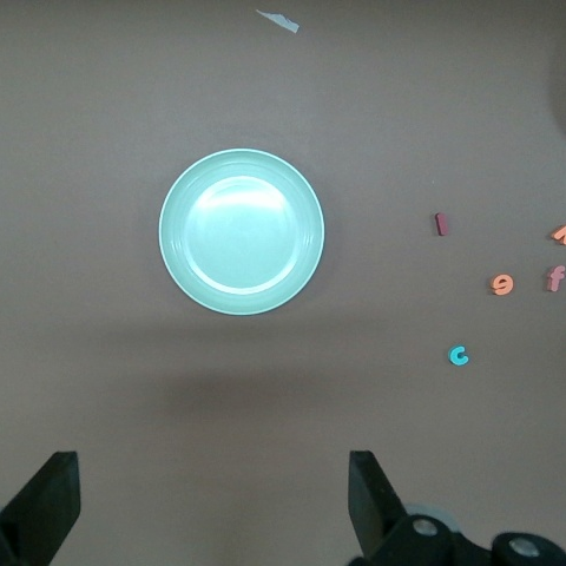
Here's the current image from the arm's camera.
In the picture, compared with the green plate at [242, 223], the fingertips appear lower.
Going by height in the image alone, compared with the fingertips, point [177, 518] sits lower.
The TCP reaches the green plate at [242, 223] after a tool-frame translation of 7 millimetres right, 106 millimetres up and 410 millimetres forward.
